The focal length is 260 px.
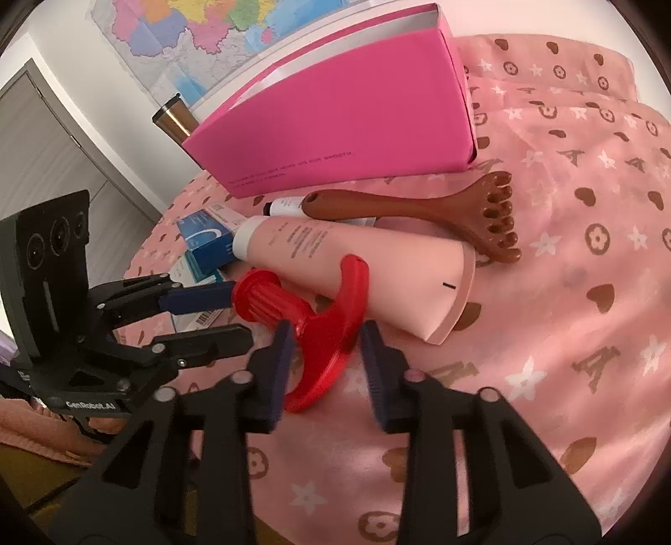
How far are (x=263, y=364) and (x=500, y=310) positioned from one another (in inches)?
4.12

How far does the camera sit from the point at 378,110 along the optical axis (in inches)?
5.70

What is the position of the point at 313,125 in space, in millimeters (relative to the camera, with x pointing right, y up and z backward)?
(-9, 104, -176)

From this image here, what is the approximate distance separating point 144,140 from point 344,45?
98.9 centimetres

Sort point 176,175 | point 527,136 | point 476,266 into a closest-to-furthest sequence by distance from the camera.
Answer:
point 476,266, point 527,136, point 176,175

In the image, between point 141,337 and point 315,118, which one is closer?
point 315,118

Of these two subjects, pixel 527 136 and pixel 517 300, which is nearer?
pixel 517 300

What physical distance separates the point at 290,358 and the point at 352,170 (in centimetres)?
16.4

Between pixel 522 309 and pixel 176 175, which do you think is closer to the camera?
pixel 522 309

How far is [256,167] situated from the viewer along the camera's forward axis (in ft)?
0.811

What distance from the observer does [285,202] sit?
207mm

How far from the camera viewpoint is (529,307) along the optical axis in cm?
9.0

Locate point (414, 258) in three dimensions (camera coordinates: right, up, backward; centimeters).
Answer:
(4.6, 0.2, -12.7)

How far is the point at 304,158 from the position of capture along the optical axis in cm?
21.3

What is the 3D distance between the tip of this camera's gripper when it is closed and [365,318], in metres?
0.021

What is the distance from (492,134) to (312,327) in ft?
0.675

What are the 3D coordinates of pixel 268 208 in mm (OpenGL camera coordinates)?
(-50, 47, -219)

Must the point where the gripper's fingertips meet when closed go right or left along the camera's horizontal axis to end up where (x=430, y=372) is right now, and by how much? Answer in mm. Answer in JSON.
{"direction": "right", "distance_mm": 44}

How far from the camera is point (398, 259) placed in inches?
5.10

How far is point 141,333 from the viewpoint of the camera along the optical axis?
25.5cm

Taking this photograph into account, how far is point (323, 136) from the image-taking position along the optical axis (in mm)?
183

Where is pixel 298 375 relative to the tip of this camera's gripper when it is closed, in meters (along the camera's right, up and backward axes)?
(-0.016, -0.025, -0.002)

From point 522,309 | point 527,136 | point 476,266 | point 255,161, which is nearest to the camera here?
point 522,309

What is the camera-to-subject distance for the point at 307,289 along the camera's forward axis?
153 mm

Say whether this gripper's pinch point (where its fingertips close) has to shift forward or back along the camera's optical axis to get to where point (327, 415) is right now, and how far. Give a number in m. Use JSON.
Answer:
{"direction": "back", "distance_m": 0.019}

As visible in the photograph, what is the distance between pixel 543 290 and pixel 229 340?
0.517 ft
